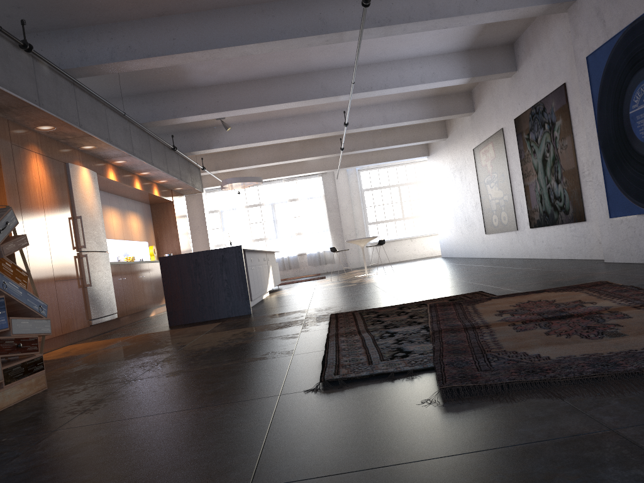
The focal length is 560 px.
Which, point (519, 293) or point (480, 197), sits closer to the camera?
point (519, 293)

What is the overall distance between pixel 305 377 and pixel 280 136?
10.5 metres

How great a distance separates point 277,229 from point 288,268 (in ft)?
5.15

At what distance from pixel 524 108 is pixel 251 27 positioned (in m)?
5.36

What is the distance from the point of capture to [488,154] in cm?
1252

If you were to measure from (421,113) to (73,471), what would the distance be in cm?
1206

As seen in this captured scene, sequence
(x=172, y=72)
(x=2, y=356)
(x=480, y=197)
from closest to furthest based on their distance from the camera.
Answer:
(x=2, y=356)
(x=172, y=72)
(x=480, y=197)

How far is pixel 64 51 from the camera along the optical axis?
23.1 ft

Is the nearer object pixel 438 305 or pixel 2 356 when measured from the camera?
pixel 2 356

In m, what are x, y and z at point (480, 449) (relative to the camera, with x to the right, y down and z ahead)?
(0.41, 0.59, 1.68)

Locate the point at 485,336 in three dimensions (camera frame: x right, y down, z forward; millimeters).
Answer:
(841, 495, 3342)

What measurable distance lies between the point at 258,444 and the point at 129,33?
21.7 ft

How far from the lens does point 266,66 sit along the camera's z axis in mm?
9438

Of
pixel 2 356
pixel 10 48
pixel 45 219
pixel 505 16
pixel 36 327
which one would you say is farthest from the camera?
pixel 505 16

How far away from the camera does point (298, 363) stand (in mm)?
3498

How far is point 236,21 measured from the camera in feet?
23.4

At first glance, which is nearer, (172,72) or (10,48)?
(10,48)

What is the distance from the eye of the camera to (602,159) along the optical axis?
7.21m

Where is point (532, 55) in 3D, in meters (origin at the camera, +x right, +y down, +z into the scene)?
(3.16, -3.35, 9.41)

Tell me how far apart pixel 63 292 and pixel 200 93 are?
14.9 ft

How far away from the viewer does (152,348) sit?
5.46m

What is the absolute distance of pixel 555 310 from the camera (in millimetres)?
3920

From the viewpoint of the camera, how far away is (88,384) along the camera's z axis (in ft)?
12.7
